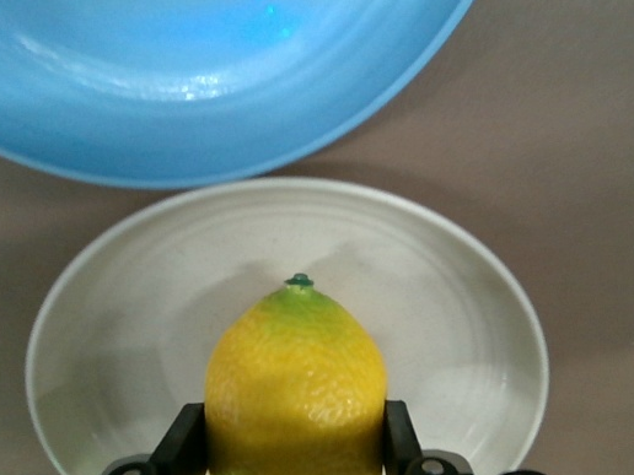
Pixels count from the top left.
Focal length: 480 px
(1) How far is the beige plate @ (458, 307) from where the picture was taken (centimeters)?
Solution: Depth: 17.3 centimeters.
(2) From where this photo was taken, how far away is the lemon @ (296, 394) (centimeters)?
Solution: The depth is 13.3 centimeters.
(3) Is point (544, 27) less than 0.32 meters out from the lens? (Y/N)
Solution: Y
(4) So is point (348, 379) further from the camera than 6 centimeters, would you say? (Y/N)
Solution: Y
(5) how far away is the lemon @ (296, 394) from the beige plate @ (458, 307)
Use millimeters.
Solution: Close to 73 millimeters.
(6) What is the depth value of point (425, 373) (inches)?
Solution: The camera is 7.4 inches from point (425, 373).
